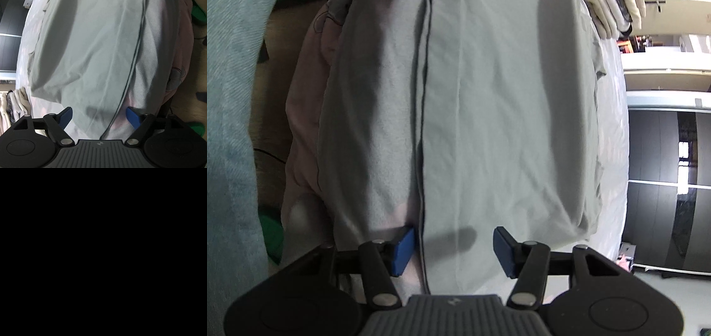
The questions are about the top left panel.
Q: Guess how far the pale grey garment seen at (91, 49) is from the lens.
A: Roughly 6.6 in
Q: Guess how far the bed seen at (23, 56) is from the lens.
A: Roughly 28.1 in
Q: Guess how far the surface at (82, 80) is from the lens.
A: Roughly 7.1 in
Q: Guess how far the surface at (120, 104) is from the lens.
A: Roughly 5.4 in
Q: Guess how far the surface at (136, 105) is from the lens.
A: Roughly 4.9 in
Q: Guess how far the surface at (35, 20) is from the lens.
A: Roughly 22.3 in
